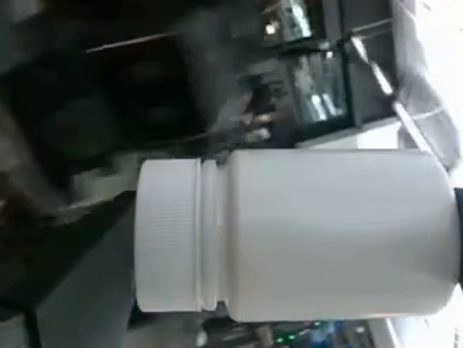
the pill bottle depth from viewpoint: 3.8 inches.
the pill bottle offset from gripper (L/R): 0.1 inches left.
